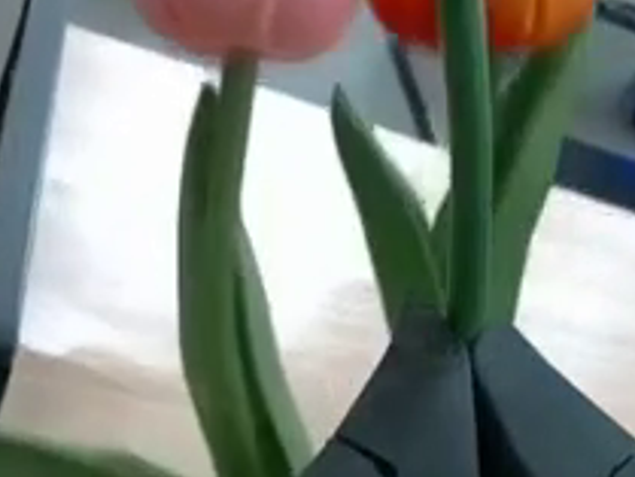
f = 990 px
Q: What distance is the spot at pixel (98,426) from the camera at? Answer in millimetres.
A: 226 millimetres
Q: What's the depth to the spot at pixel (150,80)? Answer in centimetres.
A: 34.8 centimetres
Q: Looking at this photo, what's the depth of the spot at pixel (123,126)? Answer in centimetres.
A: 32.0 centimetres
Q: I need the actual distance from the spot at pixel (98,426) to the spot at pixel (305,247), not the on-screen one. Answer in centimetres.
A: 11.4 centimetres
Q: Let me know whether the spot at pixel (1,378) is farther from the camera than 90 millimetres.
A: Yes
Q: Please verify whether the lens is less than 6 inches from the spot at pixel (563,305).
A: No
